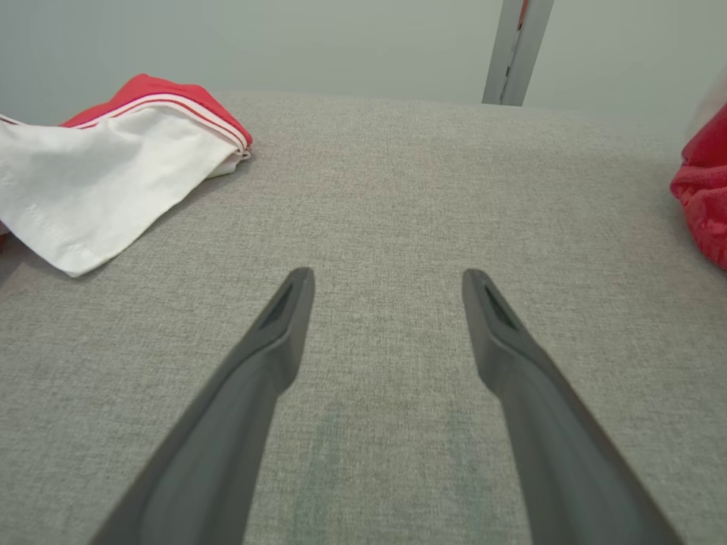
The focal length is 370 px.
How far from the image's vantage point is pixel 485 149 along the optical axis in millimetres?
280

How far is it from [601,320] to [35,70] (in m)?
0.924

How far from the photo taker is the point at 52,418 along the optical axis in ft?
0.472

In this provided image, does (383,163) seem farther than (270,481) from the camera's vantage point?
Yes

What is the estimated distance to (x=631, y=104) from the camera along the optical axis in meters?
0.627

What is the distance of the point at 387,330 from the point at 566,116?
31.1 centimetres

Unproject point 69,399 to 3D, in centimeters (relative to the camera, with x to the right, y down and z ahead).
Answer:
(-11.7, 5.1, 14.9)

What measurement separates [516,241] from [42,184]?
25.0cm

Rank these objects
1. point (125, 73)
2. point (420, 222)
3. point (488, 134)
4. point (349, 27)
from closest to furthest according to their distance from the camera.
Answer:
point (420, 222) < point (488, 134) < point (349, 27) < point (125, 73)

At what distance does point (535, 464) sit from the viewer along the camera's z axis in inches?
2.47

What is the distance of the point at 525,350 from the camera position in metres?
0.075

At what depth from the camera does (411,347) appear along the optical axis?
0.163 m

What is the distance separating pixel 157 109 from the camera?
218 mm

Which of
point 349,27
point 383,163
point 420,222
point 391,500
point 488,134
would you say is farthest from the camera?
point 349,27

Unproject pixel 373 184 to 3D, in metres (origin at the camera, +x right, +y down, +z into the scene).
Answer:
(0.007, -0.058, 0.242)

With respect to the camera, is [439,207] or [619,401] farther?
[439,207]

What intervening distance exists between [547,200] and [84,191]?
0.893ft

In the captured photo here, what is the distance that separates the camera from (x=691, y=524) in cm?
12.1

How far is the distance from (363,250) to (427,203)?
0.190ft

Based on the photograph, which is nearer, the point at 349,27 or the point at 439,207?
the point at 439,207

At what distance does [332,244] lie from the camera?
204mm

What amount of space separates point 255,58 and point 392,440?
66.1cm

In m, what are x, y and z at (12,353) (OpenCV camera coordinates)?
(-0.154, 0.035, 0.161)
